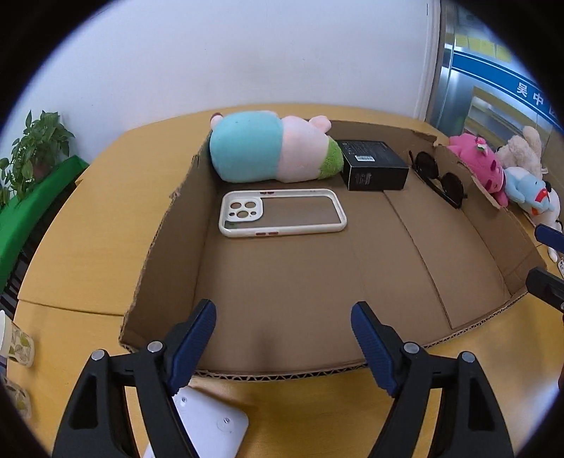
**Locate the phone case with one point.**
282,211

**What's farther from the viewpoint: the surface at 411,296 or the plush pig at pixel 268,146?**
the plush pig at pixel 268,146

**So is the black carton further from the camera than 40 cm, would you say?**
nope

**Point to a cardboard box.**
169,218

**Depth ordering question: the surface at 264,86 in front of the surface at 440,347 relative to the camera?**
nope

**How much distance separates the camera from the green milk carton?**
I can't spot any green milk carton.

